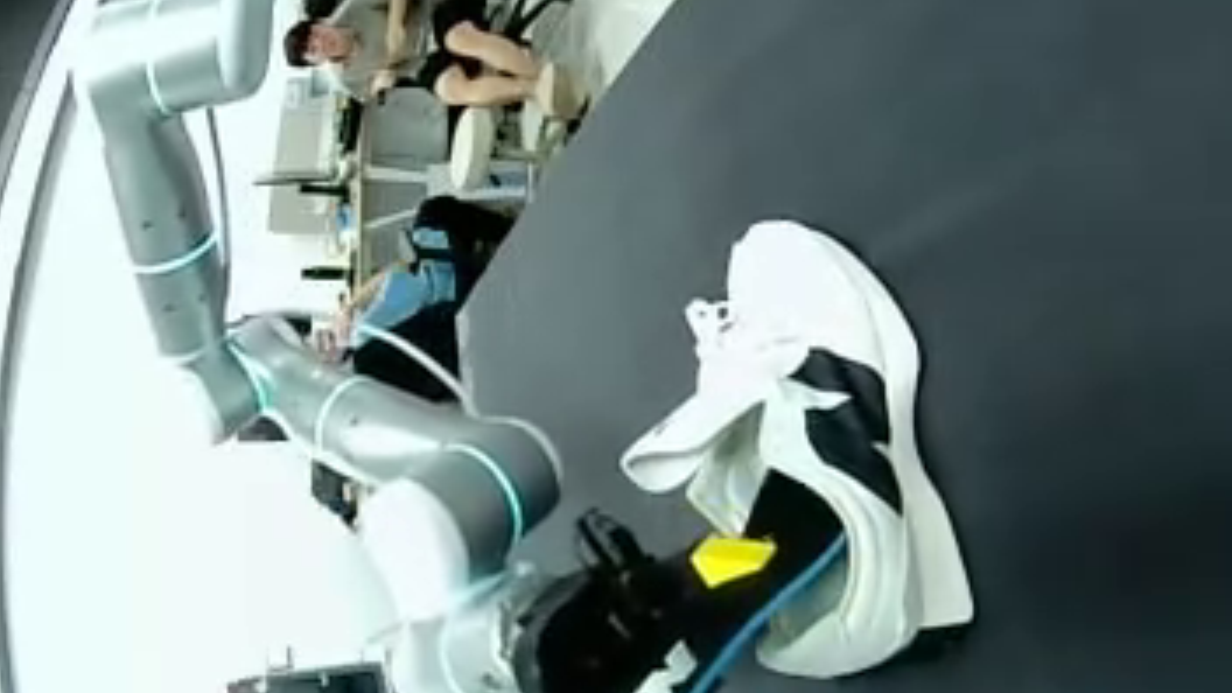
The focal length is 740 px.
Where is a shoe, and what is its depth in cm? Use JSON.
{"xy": [806, 393], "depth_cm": 40.0}
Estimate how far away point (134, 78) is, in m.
0.43
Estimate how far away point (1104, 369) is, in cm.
31.9
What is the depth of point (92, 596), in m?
2.35
